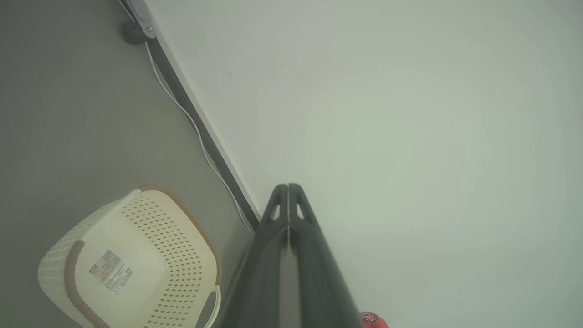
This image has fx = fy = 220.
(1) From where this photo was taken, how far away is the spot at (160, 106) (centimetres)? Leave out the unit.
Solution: 65.9
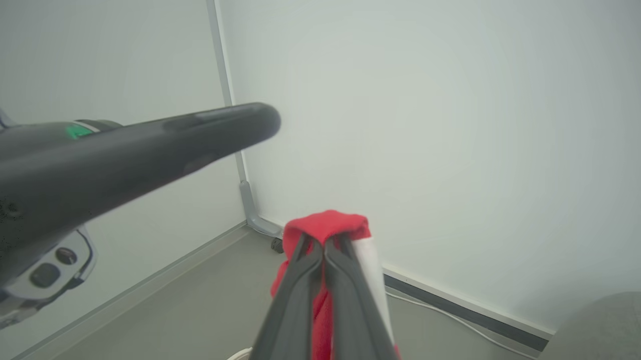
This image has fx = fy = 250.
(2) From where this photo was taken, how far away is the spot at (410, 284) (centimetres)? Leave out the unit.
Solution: 72.2
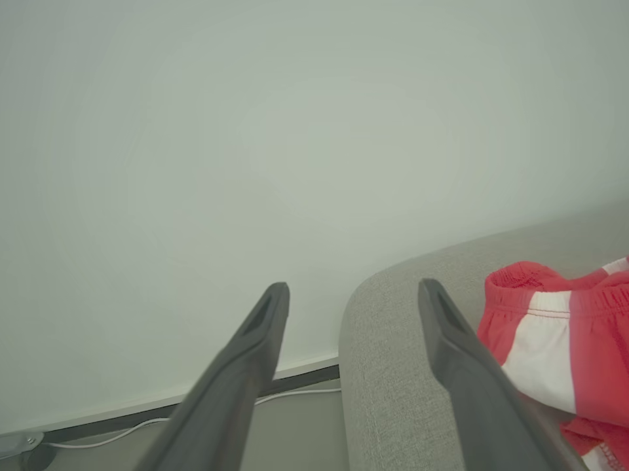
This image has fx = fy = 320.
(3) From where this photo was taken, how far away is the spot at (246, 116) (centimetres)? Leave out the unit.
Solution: 48.8
